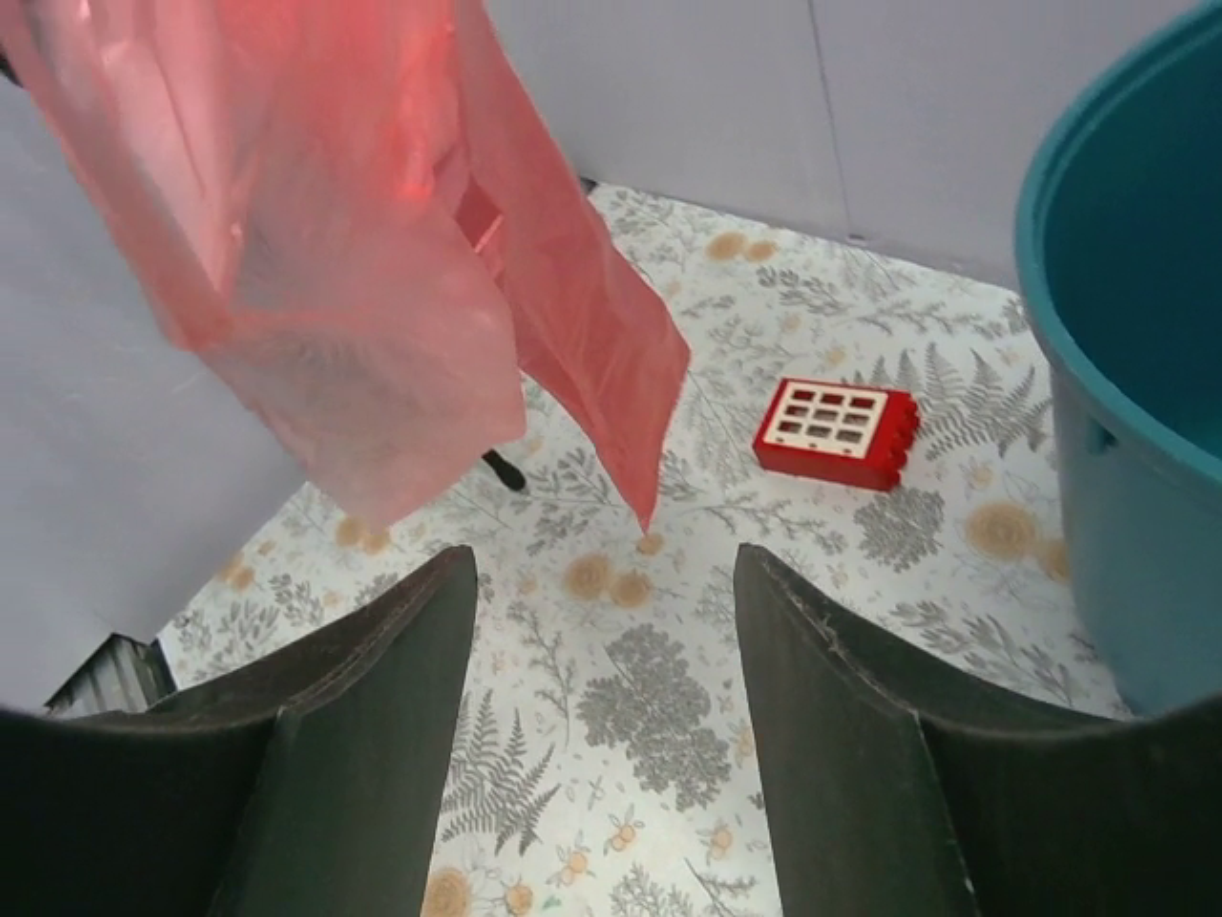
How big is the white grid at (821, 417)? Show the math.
Real size ≈ 7.0 cm
Edges: (776, 410), (874, 426)
Size in pixels = sqrt((874 - 776)^2 + (426 - 410)^2) = 99 px
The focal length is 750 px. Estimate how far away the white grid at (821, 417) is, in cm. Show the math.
Depth = focal length * real size / size in pixels = 750 * 7.0 / 99 = 53.0 cm
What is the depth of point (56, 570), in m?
0.733
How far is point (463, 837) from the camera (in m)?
0.504
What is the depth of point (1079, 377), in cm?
20.0
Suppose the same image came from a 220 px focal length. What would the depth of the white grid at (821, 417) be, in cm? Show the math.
Depth = focal length * real size / size in pixels = 220 * 7.0 / 99 = 15.6 cm
